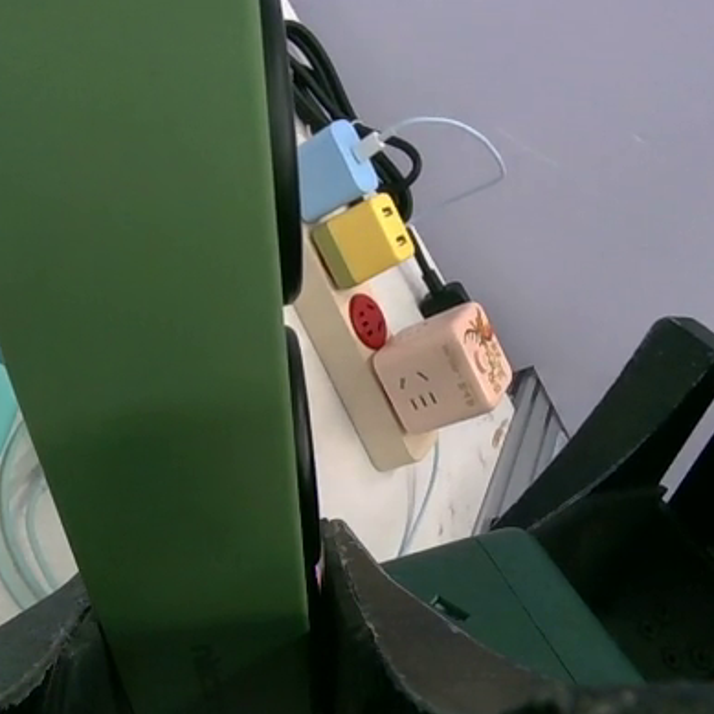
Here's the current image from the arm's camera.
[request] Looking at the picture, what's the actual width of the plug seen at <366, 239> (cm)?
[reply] 5.1 cm
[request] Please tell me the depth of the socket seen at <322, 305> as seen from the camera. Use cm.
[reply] 43.5 cm
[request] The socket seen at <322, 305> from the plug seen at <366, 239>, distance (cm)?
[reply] 5.0 cm
